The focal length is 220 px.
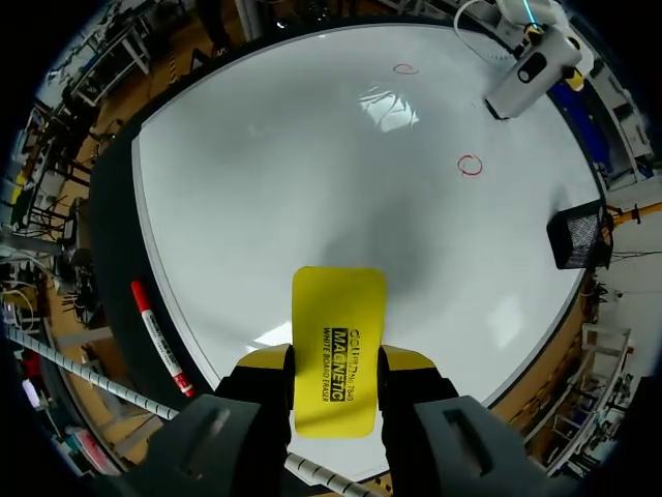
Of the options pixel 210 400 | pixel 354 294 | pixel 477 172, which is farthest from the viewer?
pixel 477 172

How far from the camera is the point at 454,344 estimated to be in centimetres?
18.1

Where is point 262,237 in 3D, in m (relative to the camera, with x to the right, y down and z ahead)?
(-0.065, -0.014, 0.183)

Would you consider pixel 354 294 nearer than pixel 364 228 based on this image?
Yes

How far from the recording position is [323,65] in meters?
0.204

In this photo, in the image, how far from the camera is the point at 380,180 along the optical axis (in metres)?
0.191

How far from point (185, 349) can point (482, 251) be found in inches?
12.84

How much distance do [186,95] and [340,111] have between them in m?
0.236

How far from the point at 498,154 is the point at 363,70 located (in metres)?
0.204

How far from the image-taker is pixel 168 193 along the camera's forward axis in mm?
183

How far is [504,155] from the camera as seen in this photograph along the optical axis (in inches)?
8.00

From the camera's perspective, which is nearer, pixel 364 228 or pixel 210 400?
pixel 210 400

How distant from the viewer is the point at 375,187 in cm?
19.0

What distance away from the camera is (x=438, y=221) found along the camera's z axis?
0.190 m

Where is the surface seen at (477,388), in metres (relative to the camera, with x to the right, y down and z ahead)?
(0.164, 0.157, 0.177)

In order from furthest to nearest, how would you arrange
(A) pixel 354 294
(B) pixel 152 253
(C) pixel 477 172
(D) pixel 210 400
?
(C) pixel 477 172
(B) pixel 152 253
(A) pixel 354 294
(D) pixel 210 400

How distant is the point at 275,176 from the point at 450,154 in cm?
18.5

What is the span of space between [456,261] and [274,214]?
6.90 inches

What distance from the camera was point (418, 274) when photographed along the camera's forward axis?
0.185m

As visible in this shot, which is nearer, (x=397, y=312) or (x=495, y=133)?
(x=397, y=312)

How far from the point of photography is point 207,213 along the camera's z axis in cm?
18.3

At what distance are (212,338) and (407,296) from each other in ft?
0.608

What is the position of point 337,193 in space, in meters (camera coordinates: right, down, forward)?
(0.001, -0.054, 0.189)
